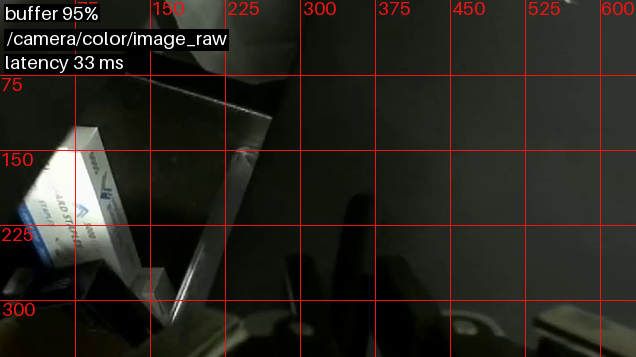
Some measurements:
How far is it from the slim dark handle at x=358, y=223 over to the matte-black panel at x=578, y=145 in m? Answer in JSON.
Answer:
{"result_m": 0.144}
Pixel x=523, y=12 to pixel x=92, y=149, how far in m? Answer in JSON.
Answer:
{"result_m": 0.236}
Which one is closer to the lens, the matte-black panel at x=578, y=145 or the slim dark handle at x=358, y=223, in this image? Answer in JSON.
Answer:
{"result": "slim dark handle"}
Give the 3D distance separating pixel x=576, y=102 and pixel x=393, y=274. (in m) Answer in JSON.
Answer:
{"result_m": 0.192}
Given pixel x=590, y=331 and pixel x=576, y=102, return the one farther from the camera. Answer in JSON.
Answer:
{"result": "pixel x=576, y=102"}
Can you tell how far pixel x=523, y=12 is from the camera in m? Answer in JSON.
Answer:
{"result_m": 0.366}
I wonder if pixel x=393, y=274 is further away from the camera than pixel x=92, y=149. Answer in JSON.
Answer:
{"result": false}
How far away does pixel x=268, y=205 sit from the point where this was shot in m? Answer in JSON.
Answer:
{"result_m": 0.225}
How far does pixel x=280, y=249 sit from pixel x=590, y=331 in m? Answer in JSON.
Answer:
{"result_m": 0.104}
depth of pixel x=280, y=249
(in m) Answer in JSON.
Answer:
{"result_m": 0.212}
